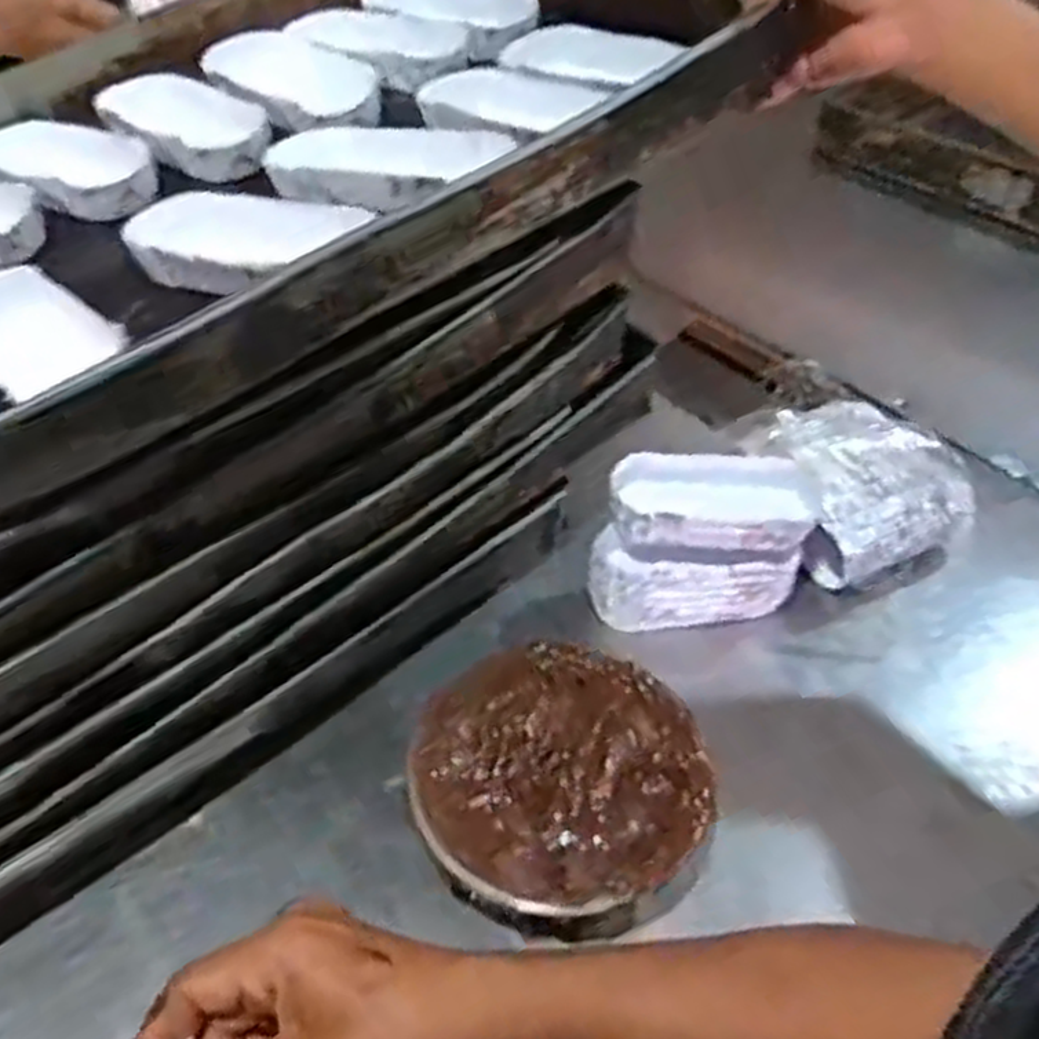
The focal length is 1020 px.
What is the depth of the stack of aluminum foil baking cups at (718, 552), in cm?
76.6
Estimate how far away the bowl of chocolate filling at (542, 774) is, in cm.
64.2
